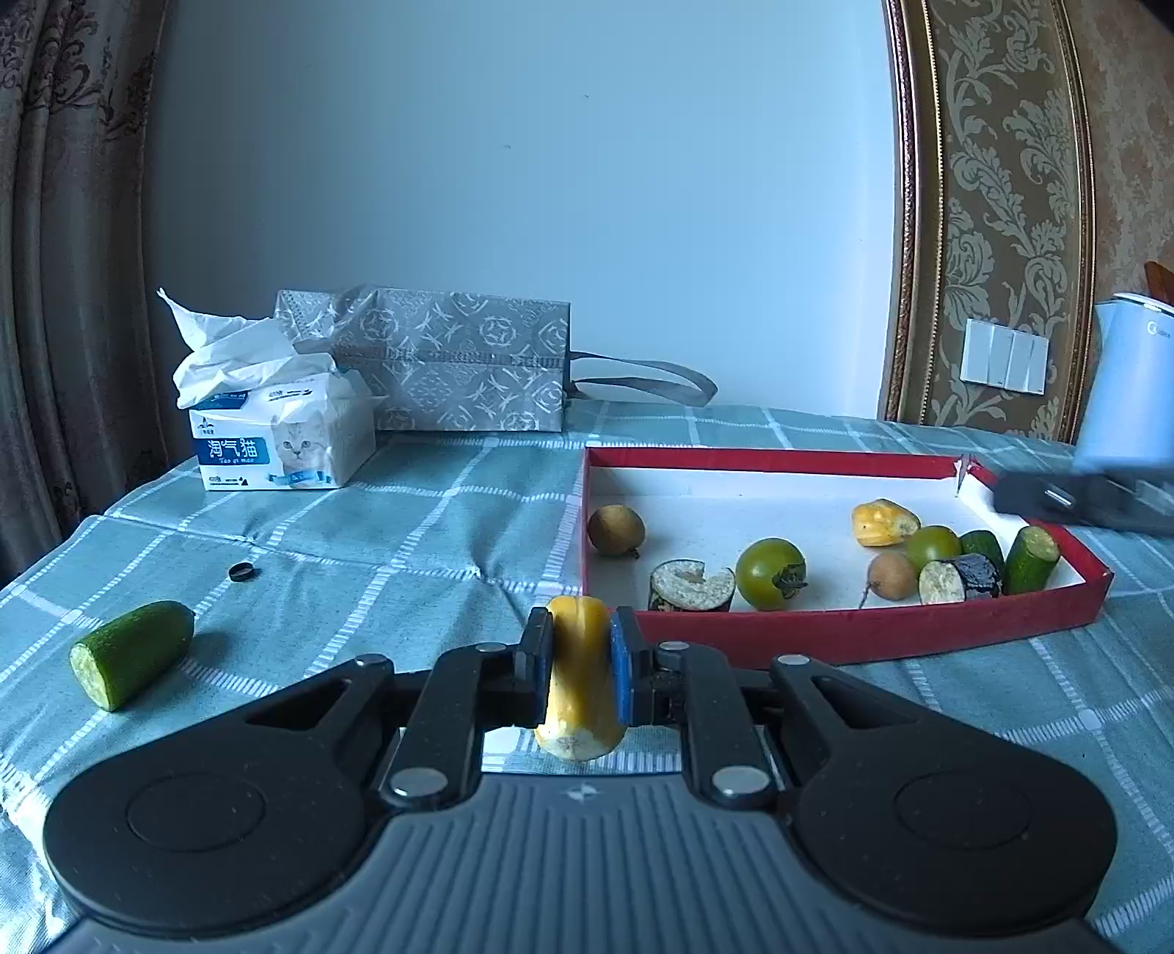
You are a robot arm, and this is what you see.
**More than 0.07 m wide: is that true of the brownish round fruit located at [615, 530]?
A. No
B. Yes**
A

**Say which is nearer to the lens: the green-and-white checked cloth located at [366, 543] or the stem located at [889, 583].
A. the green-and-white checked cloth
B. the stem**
B

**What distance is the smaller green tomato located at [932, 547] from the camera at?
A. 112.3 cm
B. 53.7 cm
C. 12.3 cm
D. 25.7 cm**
D

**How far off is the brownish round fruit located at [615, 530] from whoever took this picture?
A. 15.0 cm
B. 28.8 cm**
B

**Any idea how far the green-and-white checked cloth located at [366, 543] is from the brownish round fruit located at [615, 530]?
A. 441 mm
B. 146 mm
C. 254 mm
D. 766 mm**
B

